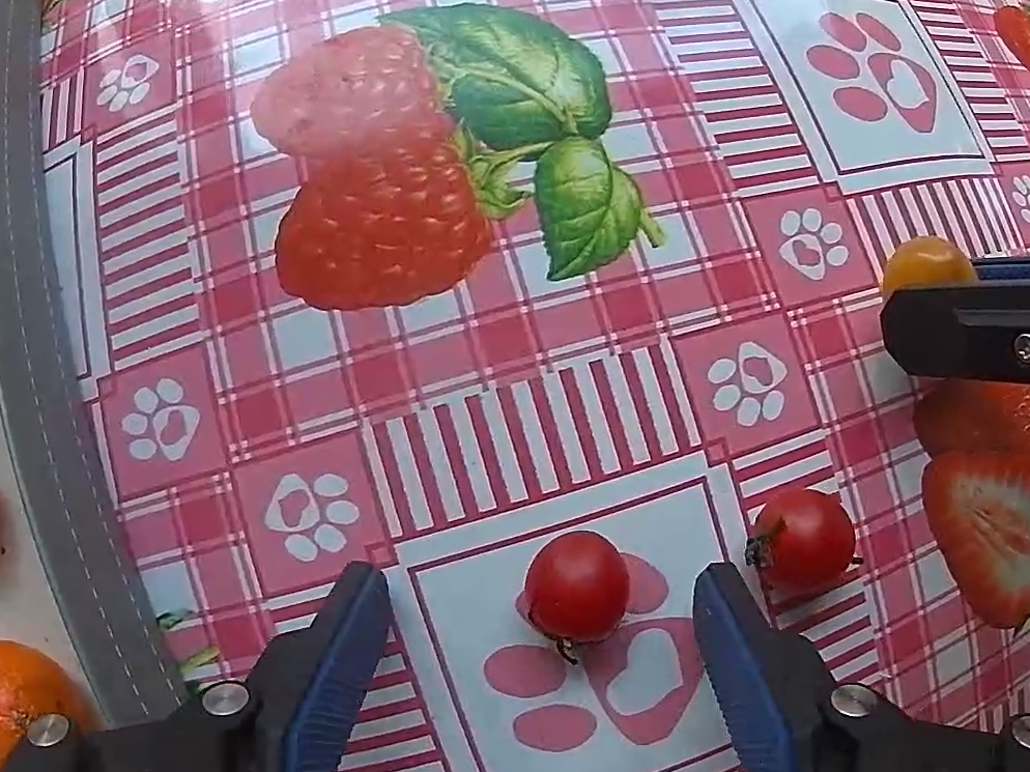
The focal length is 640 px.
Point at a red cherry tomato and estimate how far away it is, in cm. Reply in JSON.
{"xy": [578, 585], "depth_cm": 11.4}
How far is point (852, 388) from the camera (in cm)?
14.0
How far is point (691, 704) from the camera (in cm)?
12.7
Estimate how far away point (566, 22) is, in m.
0.14
